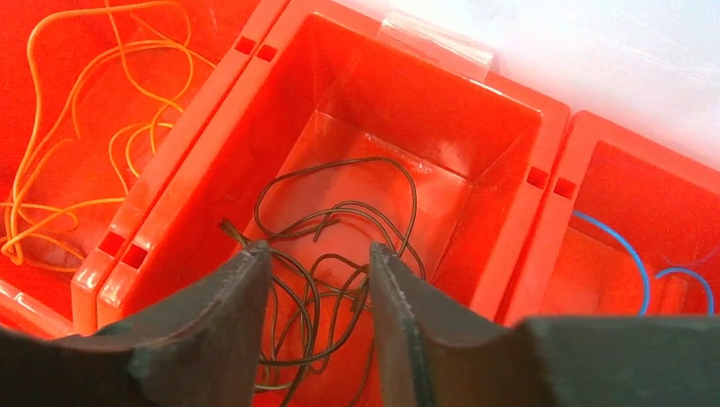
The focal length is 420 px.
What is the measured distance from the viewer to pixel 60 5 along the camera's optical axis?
7.45 inches

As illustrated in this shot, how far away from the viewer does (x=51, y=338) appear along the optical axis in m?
0.16

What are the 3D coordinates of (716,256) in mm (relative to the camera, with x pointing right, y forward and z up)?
(153, 189, -23)

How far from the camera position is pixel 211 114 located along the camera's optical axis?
0.15 meters

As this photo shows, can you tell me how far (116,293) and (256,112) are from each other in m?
0.08

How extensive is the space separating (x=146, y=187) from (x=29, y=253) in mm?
116

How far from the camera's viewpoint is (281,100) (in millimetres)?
180

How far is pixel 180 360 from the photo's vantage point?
6.2 cm

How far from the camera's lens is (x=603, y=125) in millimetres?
163

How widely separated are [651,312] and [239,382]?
8.46 inches

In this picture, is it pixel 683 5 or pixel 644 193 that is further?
pixel 644 193

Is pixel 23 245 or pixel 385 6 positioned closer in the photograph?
pixel 385 6

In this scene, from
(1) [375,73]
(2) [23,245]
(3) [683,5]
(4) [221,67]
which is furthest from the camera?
(2) [23,245]

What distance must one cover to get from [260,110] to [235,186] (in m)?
0.04

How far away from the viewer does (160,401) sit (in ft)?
0.18

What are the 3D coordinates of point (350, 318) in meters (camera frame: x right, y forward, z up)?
(-0.005, 0.209, -0.057)

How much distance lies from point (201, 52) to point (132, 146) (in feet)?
0.21

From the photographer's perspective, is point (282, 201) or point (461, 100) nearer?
point (461, 100)

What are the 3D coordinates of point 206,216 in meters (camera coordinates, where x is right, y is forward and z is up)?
(-0.059, 0.159, -0.005)

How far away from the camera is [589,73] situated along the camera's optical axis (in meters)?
0.16

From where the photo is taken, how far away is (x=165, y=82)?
23.2 centimetres

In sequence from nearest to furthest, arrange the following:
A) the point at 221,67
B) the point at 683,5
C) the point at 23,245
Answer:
the point at 683,5 < the point at 221,67 < the point at 23,245

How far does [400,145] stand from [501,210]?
84 millimetres
